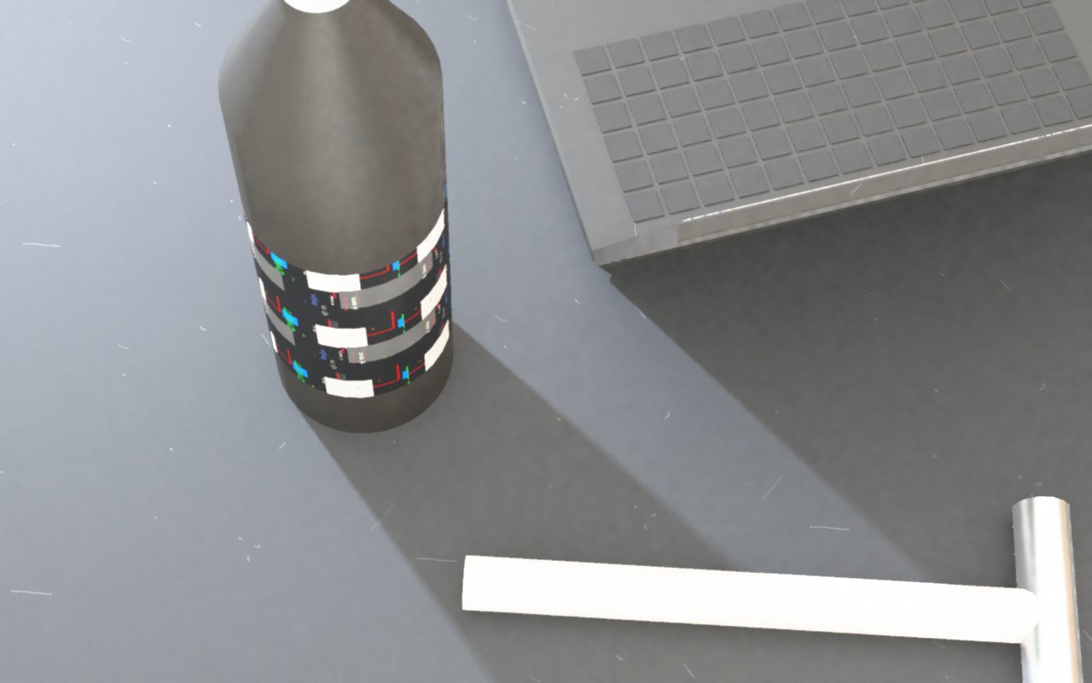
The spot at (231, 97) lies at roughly 745 millimetres from the camera.
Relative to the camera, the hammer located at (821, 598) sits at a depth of 884 millimetres.
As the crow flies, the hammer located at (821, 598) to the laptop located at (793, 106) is 281 millimetres.
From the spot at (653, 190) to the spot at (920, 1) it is 196 millimetres.
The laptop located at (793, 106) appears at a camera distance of 1026 millimetres.
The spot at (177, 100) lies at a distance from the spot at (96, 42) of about 60 millimetres.
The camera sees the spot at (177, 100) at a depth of 1034 millimetres.
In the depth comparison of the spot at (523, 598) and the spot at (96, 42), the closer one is the spot at (523, 598).
